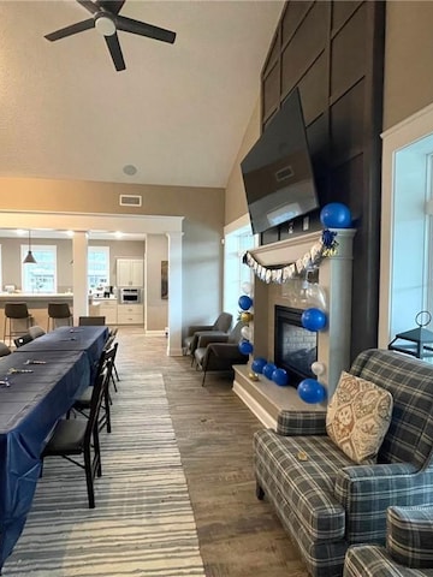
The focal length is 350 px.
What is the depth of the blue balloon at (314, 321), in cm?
287.1
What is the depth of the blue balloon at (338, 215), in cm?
268.8
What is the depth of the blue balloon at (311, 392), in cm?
288.7
